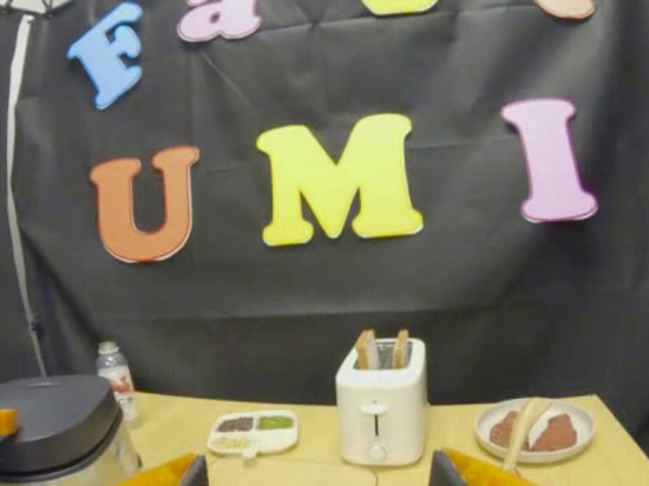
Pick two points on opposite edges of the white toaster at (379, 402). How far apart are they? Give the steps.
Real size ≈ 12.7 cm
Edges: (338, 403), (426, 401)
Apparent size = √((426 - 338)² + (403 - 401)²) = 88 px
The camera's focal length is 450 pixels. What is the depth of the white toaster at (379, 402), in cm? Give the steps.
Depth = focal length · real size / apparent size = 450 · 12.7 / 88 = 64.9 cm
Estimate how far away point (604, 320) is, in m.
0.815
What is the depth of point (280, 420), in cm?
81.0
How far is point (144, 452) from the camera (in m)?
0.707
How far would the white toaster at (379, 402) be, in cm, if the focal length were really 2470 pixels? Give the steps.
Depth = focal length · real size / apparent size = 2470 · 12.7 / 88 = 356.5 cm
